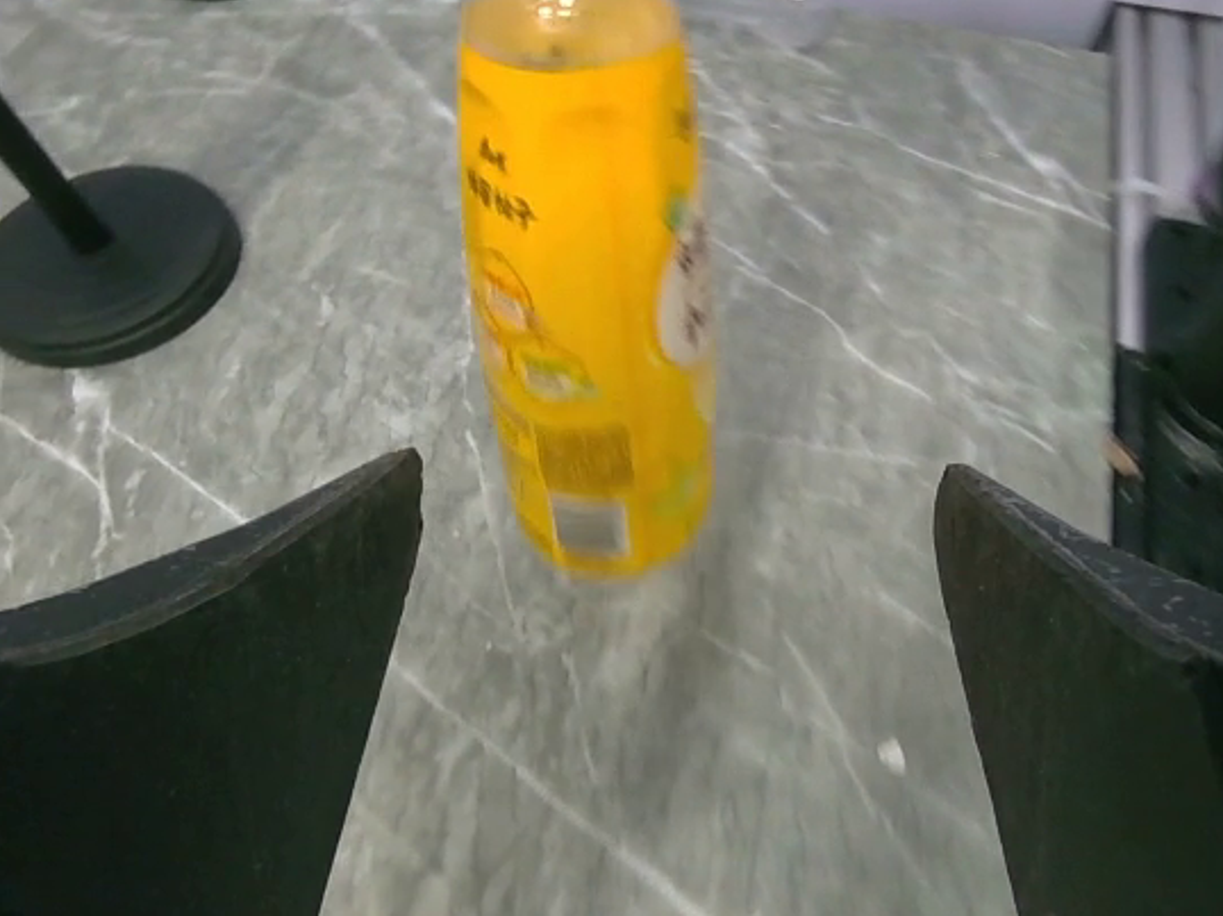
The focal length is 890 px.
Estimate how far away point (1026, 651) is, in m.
0.10
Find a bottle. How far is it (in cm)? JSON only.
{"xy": [576, 107], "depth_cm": 18.6}
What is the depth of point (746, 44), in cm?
52.7
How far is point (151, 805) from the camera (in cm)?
7.9
